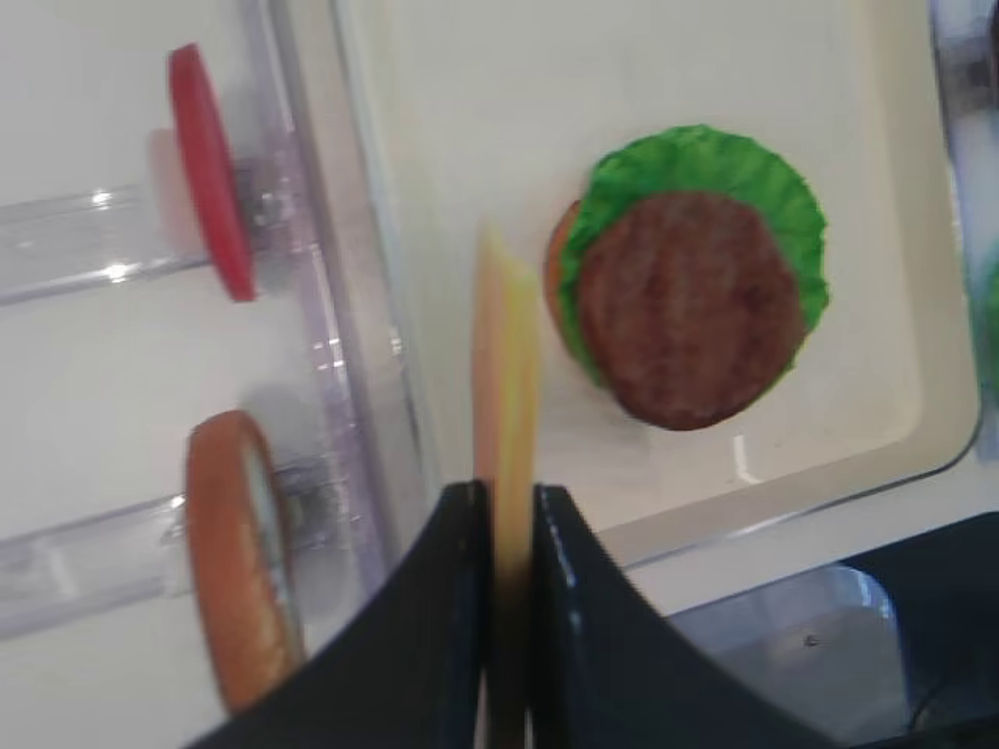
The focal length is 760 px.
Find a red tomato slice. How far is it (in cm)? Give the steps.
Pixel: (211, 172)
Endpoints: (178, 48), (241, 300)
Apparent size = √((241 - 178)² + (300 - 48)²) = 260 px
True size ≈ 7.8 cm
Depth = focal length · true size / apparent size = 760 · 7.8 / 260 = 22.8 cm
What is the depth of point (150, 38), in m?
0.292
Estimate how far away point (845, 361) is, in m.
0.353
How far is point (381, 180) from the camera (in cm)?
30.6
